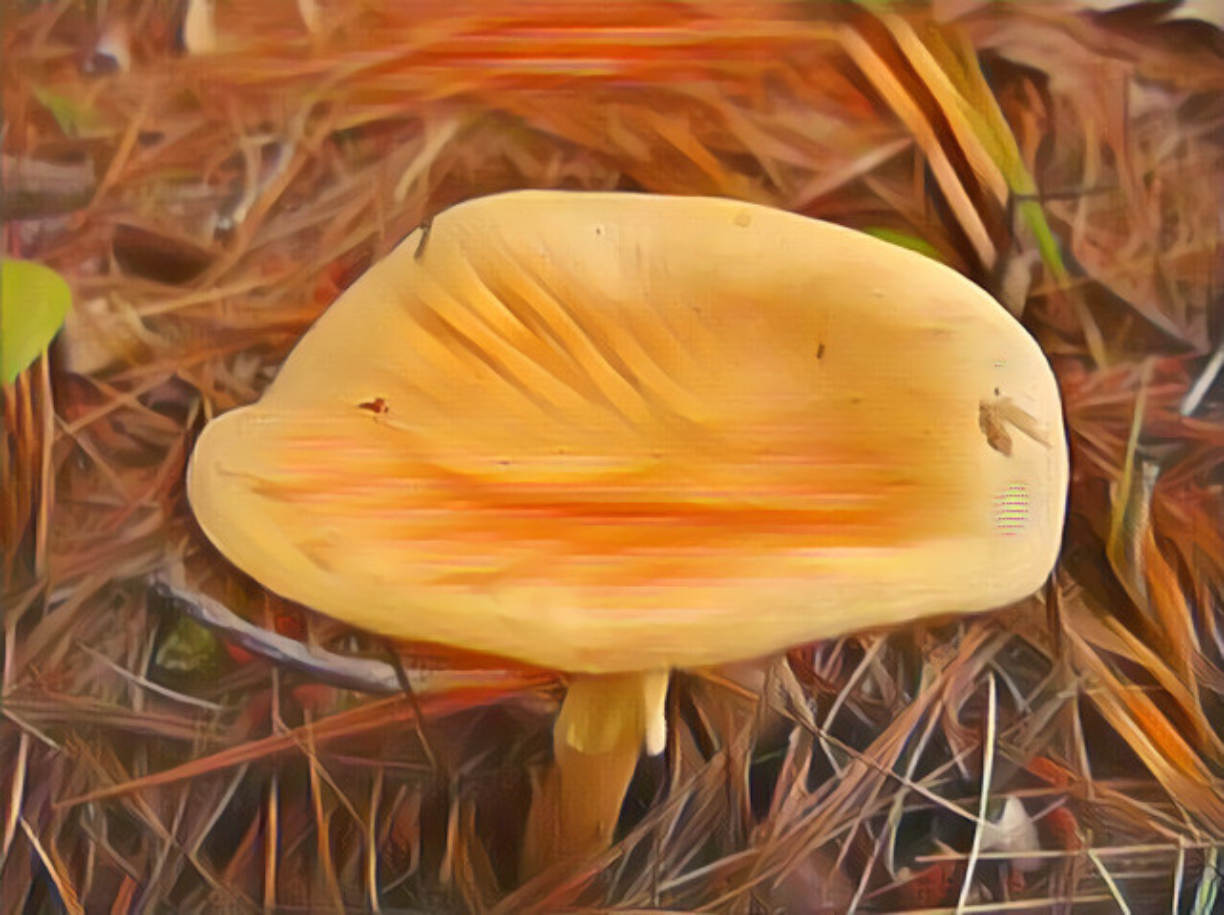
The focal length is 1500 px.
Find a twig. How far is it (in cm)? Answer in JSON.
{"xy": [281, 644], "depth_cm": 16.9}
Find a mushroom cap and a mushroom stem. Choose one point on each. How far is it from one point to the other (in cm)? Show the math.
Mushroom cap: at (646, 436), depth ≈ 16.0 cm
Mushroom stem: at (594, 763), depth ≈ 16.8 cm
Difference in the image plane ≈ 3.7 cm
Depth difference = 16.8 − 16.0 = 0.8 cm
Total distance = √(difference in the image plane² + depth difference²) = √(3.7² + 0.8²) = 3.8 cm
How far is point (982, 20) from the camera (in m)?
0.17
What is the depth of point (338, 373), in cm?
16.1
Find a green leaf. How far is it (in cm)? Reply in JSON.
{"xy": [906, 241], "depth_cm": 17.2}
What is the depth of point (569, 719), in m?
0.17
